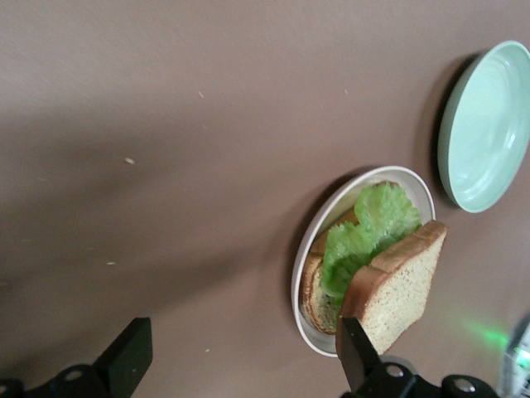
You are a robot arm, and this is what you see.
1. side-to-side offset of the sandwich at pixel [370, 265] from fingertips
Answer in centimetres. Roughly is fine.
Right 10 cm
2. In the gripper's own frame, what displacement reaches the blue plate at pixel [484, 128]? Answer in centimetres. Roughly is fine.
Right 28 cm; up 13 cm; forward 25 cm
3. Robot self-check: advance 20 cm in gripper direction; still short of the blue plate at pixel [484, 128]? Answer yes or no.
Yes
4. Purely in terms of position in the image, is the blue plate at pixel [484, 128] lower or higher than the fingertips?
Higher
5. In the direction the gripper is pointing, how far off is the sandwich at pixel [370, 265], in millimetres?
106 mm
